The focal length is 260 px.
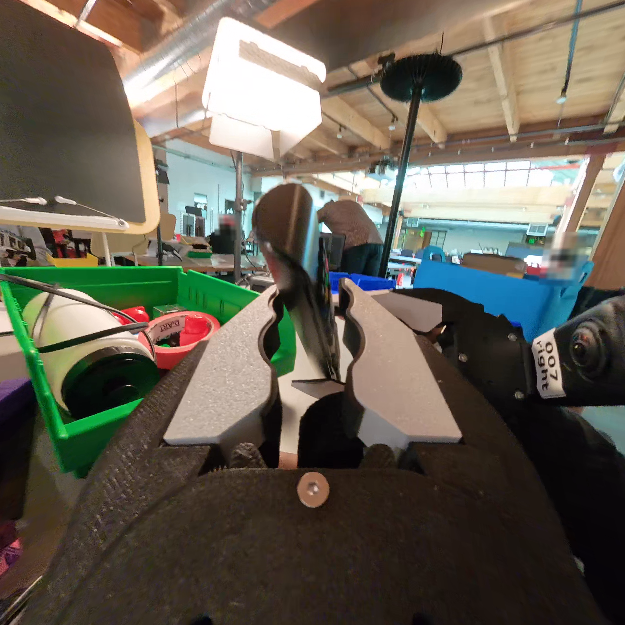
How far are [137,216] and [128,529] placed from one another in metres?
0.64

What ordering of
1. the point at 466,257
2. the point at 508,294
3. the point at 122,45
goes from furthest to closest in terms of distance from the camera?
1. the point at 122,45
2. the point at 466,257
3. the point at 508,294

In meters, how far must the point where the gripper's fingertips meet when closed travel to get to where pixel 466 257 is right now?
0.97

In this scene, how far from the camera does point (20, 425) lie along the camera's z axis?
219 mm

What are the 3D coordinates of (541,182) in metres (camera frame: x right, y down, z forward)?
(4.240, -2.414, 4.855)

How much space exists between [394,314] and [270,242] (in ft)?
0.43

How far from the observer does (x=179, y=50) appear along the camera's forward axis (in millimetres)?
2644

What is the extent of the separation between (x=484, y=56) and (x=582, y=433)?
460.7 centimetres

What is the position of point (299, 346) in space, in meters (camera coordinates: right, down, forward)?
(-0.022, 0.057, 0.439)

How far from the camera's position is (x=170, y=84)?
3.46 m

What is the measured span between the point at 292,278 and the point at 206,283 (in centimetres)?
35.3

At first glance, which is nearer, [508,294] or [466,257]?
[508,294]

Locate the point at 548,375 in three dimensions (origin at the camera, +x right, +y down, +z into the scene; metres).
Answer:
(0.144, 0.038, 0.161)

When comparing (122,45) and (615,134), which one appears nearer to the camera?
(122,45)

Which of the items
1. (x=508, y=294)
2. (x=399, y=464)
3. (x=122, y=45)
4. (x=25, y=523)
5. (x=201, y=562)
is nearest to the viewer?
(x=201, y=562)

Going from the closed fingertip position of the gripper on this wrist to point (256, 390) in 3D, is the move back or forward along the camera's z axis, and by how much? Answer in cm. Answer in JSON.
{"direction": "back", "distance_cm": 7.7}

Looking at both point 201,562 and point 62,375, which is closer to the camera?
point 201,562

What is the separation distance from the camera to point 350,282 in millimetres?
128

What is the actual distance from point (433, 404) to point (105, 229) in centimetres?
63.9

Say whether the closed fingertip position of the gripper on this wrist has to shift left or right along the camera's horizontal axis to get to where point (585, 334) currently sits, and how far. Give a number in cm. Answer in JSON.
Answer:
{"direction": "right", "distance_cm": 13.4}

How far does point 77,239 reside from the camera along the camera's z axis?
2.19m

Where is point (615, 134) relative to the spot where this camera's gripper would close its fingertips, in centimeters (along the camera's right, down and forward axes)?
(438.5, -255.7, 364.9)

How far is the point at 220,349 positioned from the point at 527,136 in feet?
20.85

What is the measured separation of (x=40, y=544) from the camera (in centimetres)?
14.4

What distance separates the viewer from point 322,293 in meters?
0.11

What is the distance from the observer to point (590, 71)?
3.17m

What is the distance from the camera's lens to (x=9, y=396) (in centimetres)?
22.0
